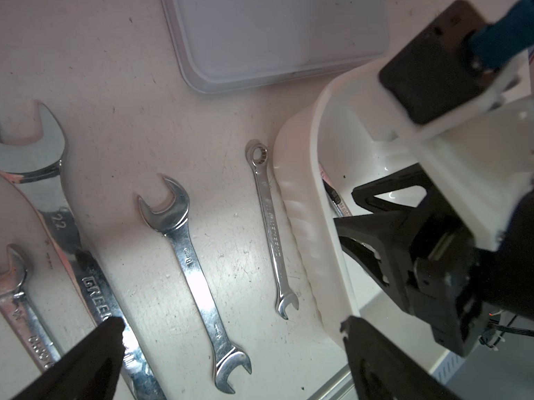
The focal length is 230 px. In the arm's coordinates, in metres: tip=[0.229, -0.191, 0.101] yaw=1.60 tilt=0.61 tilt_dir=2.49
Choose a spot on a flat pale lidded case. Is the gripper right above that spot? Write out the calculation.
Flat pale lidded case: at (260, 37)
Where the gripper would land: (186, 270)
Offset right in the picture ≈ 0.048 m
Offset up in the picture ≈ 0.160 m
Picture right, in the arm's axes = (cos(yaw), sin(yaw)) = (cos(1.60), sin(1.60)) = (-0.029, 1.000)
Picture up, in the arm's axes = (-sin(yaw), cos(yaw)) = (-1.000, -0.029)
Move = offset right · picture right + offset up · picture up = 0.048 · (-0.029, 1.000) + 0.160 · (-1.000, -0.029) = (-0.161, 0.043) m
New position = tip + move = (0.229, -0.191) + (-0.161, 0.043) = (0.068, -0.148) m
Distance to move = √((-0.161)² + 0.043²) = 0.167 m
Lined up (within 0.02 m)? 0.167 ≥ 0.02, so no
